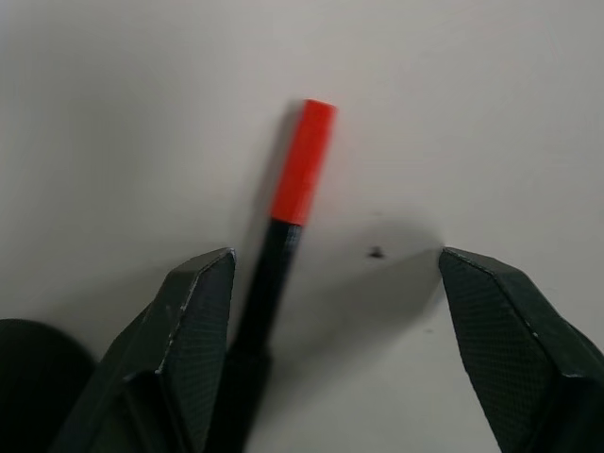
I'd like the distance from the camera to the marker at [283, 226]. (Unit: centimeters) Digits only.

10.5

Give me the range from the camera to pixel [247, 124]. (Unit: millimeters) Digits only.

110

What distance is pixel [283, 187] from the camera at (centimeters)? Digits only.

10.4

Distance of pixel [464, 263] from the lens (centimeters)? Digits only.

8.8

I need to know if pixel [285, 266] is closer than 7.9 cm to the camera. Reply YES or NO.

NO.

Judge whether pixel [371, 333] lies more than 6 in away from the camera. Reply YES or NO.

NO.

